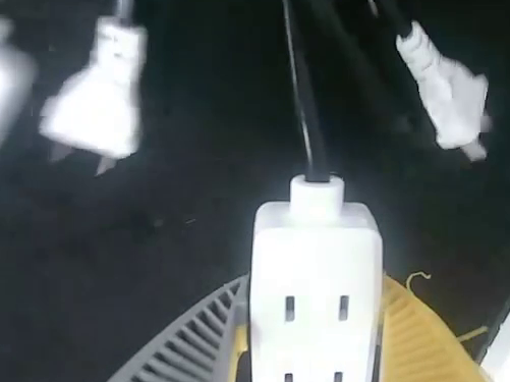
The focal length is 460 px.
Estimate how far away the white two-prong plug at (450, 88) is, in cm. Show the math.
True span ≈ 2.3 cm
Endpoints: (423, 101), (483, 75)
Apparent span = sqrt((483 - 423)^2 + (101 - 75)^2) = 65 px
Depth = focal length * true span / apparent span = 460 * 2.3 / 65 = 16.3 cm
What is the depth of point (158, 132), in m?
0.167
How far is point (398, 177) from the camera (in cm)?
18.6
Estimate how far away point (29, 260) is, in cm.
19.0
